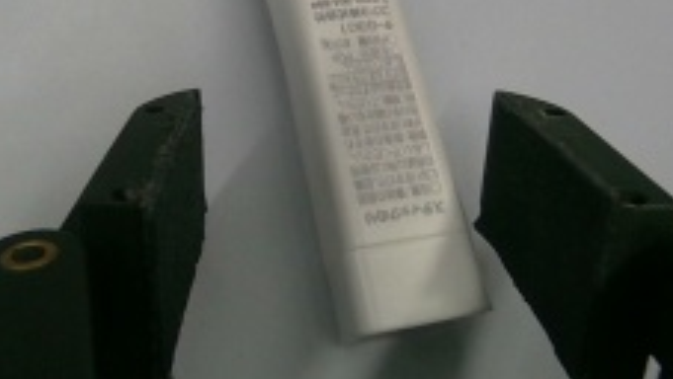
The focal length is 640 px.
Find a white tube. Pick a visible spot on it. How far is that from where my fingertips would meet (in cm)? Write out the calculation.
Where the fingertips would meet: at (349, 134), depth ≈ 11.2 cm
White tube: at (360, 90), depth ≈ 10.0 cm
Ahead = object depth - fingertip depth = 10.0 - 11.2 = -1.2 cm
Right of the fingertips ≈ 0.1 cm
Down from the fingertips ≈ -0.8 cm
Straight-line distance = √(ahead² + right² + down²) = √((-1.2)² + 0.1² + (-0.8)²) = 1.4 cm
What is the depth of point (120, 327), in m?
0.067
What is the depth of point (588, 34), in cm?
13.7
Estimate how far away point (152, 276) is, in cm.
6.6
